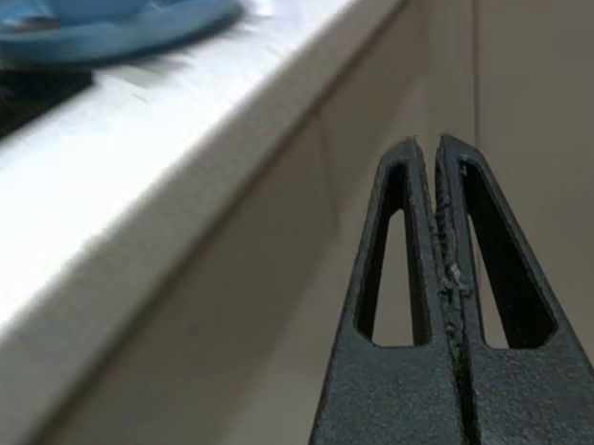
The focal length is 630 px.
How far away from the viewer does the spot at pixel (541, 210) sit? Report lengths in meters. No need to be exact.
0.86 meters
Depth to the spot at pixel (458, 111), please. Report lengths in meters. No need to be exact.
0.83 meters
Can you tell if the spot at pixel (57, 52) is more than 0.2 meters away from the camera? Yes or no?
yes
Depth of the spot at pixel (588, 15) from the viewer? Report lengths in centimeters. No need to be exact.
69 centimeters
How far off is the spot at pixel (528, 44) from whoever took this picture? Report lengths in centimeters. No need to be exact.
74 centimeters
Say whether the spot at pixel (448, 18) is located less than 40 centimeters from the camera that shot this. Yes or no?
no
